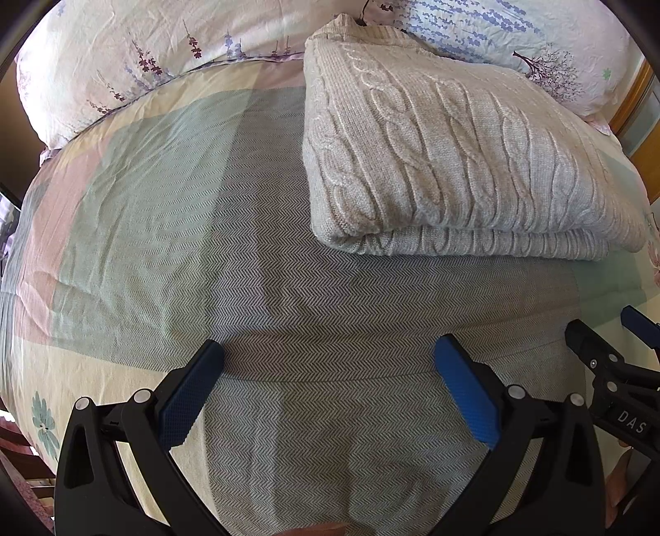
Q1. For this image, determine the depth of point (351, 143). Round it.
A1. around 4 inches

Q2. Point (195, 77) is less than 4.3 inches from camera, true? (yes/no)
A2. no

Q3. Can you estimate how far point (288, 335) is from point (226, 67)? Round it.
A3. around 11 inches

Q4. how about point (526, 214), is it farther than 6 inches from the camera
(yes/no)
A4. no

Q5. Determine whether point (288, 335) is located at a distance greater than 7 inches from the camera. (yes/no)
A5. no

